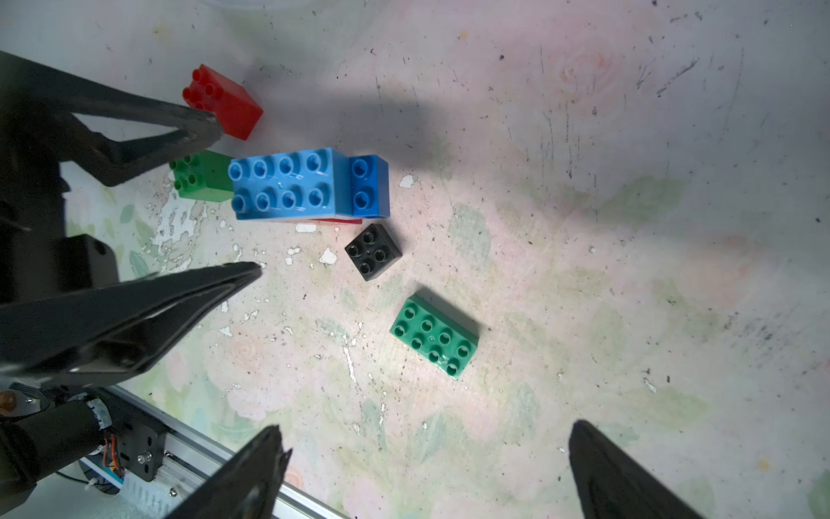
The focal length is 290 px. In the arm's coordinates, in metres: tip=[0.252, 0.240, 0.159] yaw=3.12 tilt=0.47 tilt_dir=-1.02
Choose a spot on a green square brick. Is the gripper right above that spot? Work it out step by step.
Green square brick: at (201, 176)
Going straight down, the gripper lands at: (468, 321)
Offset right in the image ≈ -0.219 m
Offset up in the image ≈ 0.109 m
Image right, in the arm's axes = (cos(yaw), sin(yaw)) = (cos(3.12), sin(3.12)) = (-1.000, 0.022)
Image up, in the arm's axes = (-sin(yaw), cos(yaw)) = (-0.022, -1.000)
Move = offset right * image right + offset up * image up = -0.219 * (-1.000, 0.022) + 0.109 * (-0.022, -1.000) = (0.217, -0.114) m
New position = tip + move = (0.252, 0.240) + (0.217, -0.114) = (0.469, 0.126) m
Length of the move = sqrt(0.217^2 + (-0.114)^2) = 0.245 m
Lined up (within 0.02 m)? 0.245 >= 0.02, so no
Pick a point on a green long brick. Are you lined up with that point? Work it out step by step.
Green long brick: at (432, 344)
Going straight down, the gripper lands at: (468, 321)
Offset right in the image ≈ -0.025 m
Offset up in the image ≈ -0.015 m
Image right, in the arm's axes = (cos(yaw), sin(yaw)) = (cos(3.12), sin(3.12)) = (-1.000, 0.022)
Image up, in the arm's axes = (-sin(yaw), cos(yaw)) = (-0.022, -1.000)
Move = offset right * image right + offset up * image up = -0.025 * (-1.000, 0.022) + (-0.015) * (-0.022, -1.000) = (0.025, 0.014) m
New position = tip + move = (0.252, 0.240) + (0.025, 0.014) = (0.277, 0.254) m
Length of the move = sqrt(0.025^2 + 0.014^2) = 0.029 m
Lined up (within 0.02 m)? 0.029 >= 0.02, so no
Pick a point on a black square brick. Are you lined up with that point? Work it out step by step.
Black square brick: at (372, 251)
Going straight down, the gripper lands at: (468, 321)
Offset right in the image ≈ -0.074 m
Offset up in the image ≈ 0.051 m
Image right, in the arm's axes = (cos(yaw), sin(yaw)) = (cos(3.12), sin(3.12)) = (-1.000, 0.022)
Image up, in the arm's axes = (-sin(yaw), cos(yaw)) = (-0.022, -1.000)
Move = offset right * image right + offset up * image up = -0.074 * (-1.000, 0.022) + 0.051 * (-0.022, -1.000) = (0.073, -0.053) m
New position = tip + move = (0.252, 0.240) + (0.073, -0.053) = (0.325, 0.187) m
Length of the move = sqrt(0.073^2 + (-0.053)^2) = 0.090 m
Lined up (within 0.02 m)? 0.090 >= 0.02, so no
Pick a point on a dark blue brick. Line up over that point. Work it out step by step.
Dark blue brick: at (368, 184)
Going straight down, the gripper lands at: (468, 321)
Offset right in the image ≈ -0.048 m
Offset up in the image ≈ 0.089 m
Image right, in the arm's axes = (cos(yaw), sin(yaw)) = (cos(3.12), sin(3.12)) = (-1.000, 0.022)
Image up, in the arm's axes = (-sin(yaw), cos(yaw)) = (-0.022, -1.000)
Move = offset right * image right + offset up * image up = -0.048 * (-1.000, 0.022) + 0.089 * (-0.022, -1.000) = (0.046, -0.090) m
New position = tip + move = (0.252, 0.240) + (0.046, -0.090) = (0.298, 0.150) m
Length of the move = sqrt(0.046^2 + (-0.090)^2) = 0.101 m
Lined up to begin with (within 0.02 m)? 0.101 >= 0.02, so no
